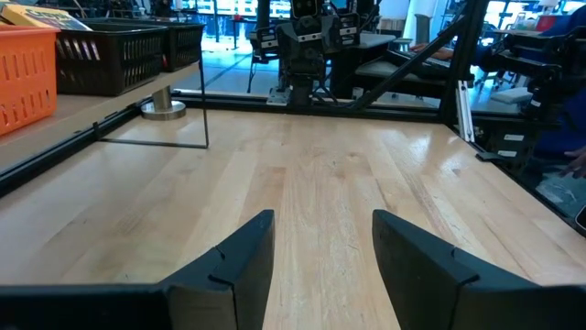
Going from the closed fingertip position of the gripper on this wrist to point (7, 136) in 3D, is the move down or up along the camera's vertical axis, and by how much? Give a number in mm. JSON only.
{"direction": "up", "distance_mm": 38}

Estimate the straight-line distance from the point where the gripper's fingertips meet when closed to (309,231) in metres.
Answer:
0.234

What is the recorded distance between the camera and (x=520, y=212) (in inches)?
15.35

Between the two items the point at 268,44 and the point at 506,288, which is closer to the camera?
the point at 506,288

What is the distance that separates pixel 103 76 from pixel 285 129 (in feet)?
1.283

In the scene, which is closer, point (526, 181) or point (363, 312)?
point (363, 312)

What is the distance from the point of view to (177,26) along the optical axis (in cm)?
36.5

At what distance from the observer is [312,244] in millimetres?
319

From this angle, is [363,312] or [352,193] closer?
[363,312]

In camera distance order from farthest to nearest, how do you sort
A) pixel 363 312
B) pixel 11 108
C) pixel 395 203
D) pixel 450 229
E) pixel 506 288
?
pixel 395 203, pixel 450 229, pixel 363 312, pixel 11 108, pixel 506 288

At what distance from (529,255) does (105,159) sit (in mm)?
580

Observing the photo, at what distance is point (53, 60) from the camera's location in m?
0.204

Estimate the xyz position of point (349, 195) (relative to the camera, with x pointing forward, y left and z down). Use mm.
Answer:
(406, -74, 38)

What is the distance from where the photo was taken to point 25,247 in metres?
0.292

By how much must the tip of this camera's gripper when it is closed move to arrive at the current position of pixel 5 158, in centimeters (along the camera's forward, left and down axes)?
(6.5, 18.3, -2.5)

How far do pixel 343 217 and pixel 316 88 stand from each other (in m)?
0.471

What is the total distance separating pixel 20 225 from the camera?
31.8cm

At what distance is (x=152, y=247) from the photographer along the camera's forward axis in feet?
0.989

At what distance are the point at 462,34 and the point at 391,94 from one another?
25.9 centimetres

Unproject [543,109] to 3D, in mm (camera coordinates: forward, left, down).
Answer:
(712, -603, -141)

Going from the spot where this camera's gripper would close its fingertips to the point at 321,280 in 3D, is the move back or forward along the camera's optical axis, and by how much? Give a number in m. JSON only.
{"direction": "forward", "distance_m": 0.167}

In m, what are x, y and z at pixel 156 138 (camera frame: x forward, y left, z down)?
(0.541, 0.255, -0.053)

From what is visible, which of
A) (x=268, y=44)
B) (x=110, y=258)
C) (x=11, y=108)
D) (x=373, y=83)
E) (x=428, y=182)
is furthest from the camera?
(x=373, y=83)

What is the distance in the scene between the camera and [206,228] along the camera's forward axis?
331mm

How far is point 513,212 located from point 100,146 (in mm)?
640

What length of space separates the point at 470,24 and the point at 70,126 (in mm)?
747

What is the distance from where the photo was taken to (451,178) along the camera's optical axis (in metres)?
0.463
